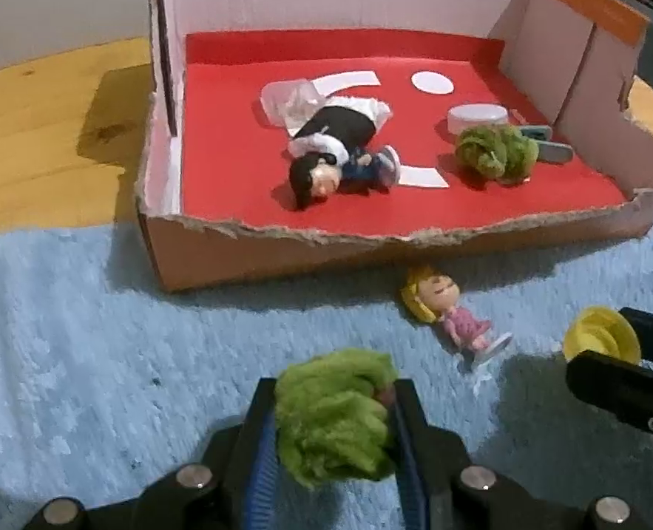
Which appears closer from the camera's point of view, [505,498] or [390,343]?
[505,498]

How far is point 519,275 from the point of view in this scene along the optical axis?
19.9cm

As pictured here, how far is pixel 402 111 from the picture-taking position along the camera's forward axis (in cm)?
28.1

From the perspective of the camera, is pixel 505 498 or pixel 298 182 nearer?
pixel 505 498

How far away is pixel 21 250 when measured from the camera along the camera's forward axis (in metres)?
0.171

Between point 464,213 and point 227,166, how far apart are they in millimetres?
122

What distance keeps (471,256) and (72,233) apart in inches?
7.38

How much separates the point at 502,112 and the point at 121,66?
28.6 centimetres

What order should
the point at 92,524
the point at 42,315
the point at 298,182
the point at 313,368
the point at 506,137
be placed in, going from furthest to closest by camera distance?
the point at 506,137 → the point at 298,182 → the point at 42,315 → the point at 313,368 → the point at 92,524

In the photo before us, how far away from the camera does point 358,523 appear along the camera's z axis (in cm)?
12.5

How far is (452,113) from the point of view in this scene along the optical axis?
258 mm

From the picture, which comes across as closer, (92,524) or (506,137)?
(92,524)

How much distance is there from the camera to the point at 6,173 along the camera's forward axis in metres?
0.221

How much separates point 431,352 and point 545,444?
58 millimetres

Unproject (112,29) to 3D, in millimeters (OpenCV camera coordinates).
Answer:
(-577, -635, 1000)

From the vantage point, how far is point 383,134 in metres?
0.259

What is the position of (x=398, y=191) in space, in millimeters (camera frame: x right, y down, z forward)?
(36, -37, 220)

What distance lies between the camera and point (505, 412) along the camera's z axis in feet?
0.504

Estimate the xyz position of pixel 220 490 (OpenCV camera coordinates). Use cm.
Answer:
(-2.0, 4.1, 7.4)

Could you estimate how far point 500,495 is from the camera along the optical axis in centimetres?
6.9

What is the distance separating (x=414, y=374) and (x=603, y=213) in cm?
10.3

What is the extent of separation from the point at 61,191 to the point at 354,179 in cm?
15.8

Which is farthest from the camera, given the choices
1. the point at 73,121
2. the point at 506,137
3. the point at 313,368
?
the point at 73,121
